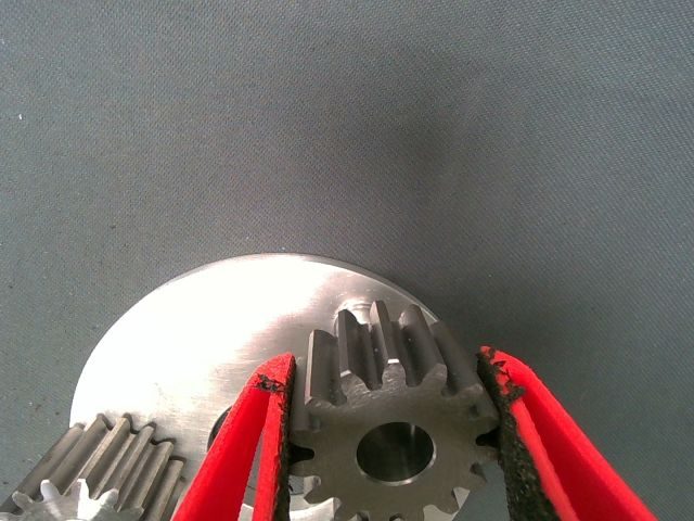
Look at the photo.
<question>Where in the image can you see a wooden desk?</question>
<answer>I can't see the wooden desk here.</answer>
<question>What's the distance from my viewpoint to point (x=569, y=145)? Report lengths in centimetres.</question>
<answer>12.8 cm</answer>
<question>Locate any small bright silver gear and estimate the distance from the camera (centimetres).</question>
<answer>(x=387, y=408), 7.7 cm</answer>
